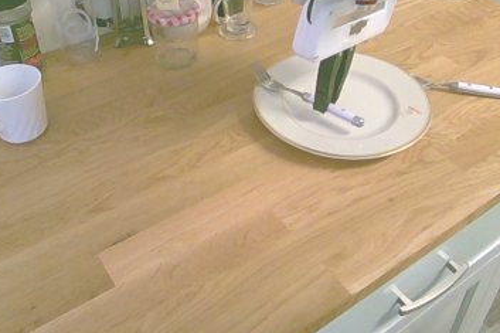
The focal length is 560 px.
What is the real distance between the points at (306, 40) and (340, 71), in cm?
12.2
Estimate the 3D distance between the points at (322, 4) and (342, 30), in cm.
6.1
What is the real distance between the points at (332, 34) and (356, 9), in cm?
5.3
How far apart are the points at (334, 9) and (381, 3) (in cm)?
13.5
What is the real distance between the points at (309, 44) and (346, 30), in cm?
7.0
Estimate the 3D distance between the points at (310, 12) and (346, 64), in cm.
14.4
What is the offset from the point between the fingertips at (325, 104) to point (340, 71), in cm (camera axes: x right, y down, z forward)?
1.6, -4.5, -2.9
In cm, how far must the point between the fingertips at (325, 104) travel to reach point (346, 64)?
6.6
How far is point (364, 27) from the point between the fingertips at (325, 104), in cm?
12.1
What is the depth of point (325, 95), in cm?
76.5
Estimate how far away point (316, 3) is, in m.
0.640
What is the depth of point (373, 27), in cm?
75.6
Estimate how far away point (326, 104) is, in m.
0.770
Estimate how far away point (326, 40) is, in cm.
66.5
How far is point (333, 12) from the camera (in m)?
0.648
